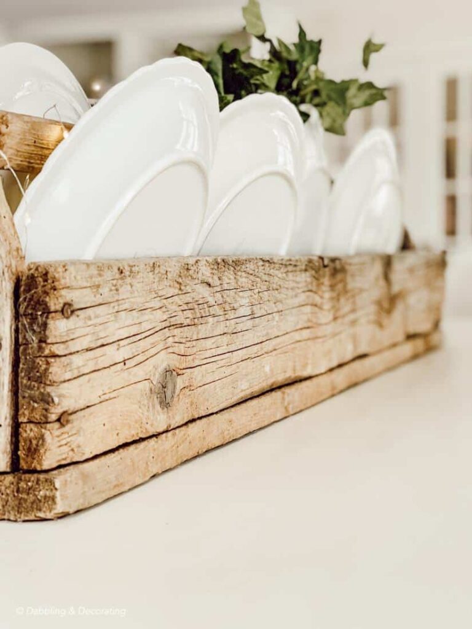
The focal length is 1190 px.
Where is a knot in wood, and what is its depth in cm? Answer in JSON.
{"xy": [166, 387], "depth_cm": 95.8}
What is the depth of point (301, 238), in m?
1.379
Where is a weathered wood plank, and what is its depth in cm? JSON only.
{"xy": [195, 337], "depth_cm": 100.0}
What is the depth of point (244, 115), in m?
1.141
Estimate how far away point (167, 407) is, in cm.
95.9
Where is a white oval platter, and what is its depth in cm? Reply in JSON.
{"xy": [128, 172], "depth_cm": 93.0}
